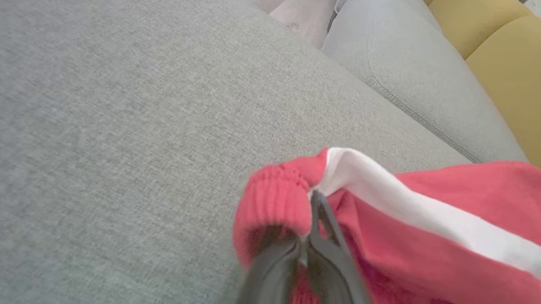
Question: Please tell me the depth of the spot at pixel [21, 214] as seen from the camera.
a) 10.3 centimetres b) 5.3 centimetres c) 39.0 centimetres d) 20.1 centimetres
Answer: a) 10.3 centimetres

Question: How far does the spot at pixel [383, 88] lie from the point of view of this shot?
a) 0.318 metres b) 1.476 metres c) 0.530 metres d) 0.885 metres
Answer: c) 0.530 metres

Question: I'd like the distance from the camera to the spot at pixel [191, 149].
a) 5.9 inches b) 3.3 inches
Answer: a) 5.9 inches

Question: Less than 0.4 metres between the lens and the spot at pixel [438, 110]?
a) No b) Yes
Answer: a) No

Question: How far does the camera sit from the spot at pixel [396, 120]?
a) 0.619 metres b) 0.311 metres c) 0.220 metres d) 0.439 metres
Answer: b) 0.311 metres

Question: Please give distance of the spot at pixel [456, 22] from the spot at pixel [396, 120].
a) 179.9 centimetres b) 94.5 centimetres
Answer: a) 179.9 centimetres

